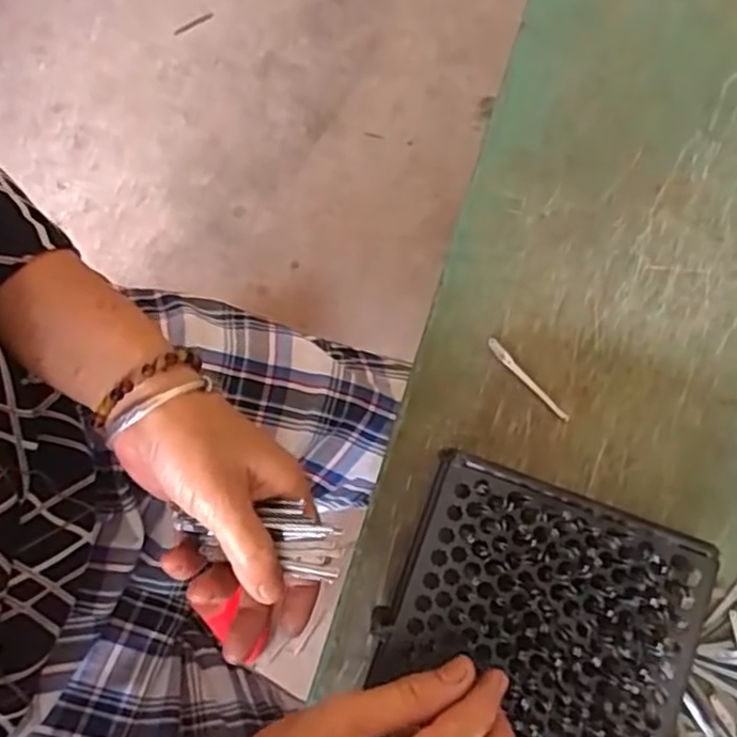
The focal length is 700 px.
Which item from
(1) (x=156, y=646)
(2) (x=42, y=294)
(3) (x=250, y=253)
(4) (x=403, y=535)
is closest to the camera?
(2) (x=42, y=294)

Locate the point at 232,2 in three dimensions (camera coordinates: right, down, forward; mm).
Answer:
(-236, -633, 1217)

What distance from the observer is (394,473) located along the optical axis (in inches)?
16.66

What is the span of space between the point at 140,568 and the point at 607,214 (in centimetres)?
38.6

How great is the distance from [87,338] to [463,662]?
0.23m

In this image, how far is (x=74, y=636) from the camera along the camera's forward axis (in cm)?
43.2

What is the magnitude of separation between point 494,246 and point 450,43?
33.99 inches

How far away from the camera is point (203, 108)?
1165 mm

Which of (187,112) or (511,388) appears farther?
(187,112)

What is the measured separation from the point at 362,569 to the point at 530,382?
5.97 inches

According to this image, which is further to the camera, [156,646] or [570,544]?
[156,646]

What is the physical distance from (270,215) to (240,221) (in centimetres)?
4.8

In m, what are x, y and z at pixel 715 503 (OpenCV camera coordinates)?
(0.209, 0.082, 0.424)

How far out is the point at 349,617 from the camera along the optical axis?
16.10 inches

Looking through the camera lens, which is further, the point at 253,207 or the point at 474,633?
the point at 253,207

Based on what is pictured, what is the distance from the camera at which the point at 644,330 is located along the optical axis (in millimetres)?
438

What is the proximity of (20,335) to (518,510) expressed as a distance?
10.17 inches

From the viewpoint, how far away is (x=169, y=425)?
12.35 inches

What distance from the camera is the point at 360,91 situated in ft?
3.79

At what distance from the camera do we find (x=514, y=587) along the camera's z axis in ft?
1.15

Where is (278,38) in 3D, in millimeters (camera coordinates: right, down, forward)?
(-152, -554, 1182)

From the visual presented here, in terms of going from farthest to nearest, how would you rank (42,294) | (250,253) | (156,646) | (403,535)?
(250,253)
(156,646)
(403,535)
(42,294)

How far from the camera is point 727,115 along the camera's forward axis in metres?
0.47
